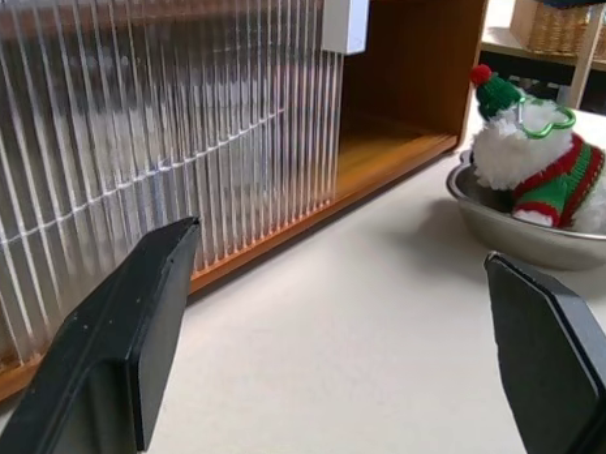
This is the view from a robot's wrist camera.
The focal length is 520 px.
Is pixel column 503, row 356 set back farther from the camera than pixel column 291, row 183? True or false? Answer: false
Is pixel column 159, row 183 set back farther from the camera than pixel column 244, row 274? True or false? Answer: false
Is pixel column 56, row 269 set back farther from the camera than pixel column 291, row 313? True or false? Answer: false
How far away from the viewer does pixel column 360, row 339 sit? In inches, please. No need to be exact. Answer: Estimated at 11 inches.
distance pixel column 360, row 339 and pixel column 503, row 356
In inches, please. No need to be exact. Answer: The distance is about 8 inches.
Between pixel column 159, row 183 and pixel column 291, row 183, how far is it? In inches, please. No need to be exact. Answer: Around 4 inches.
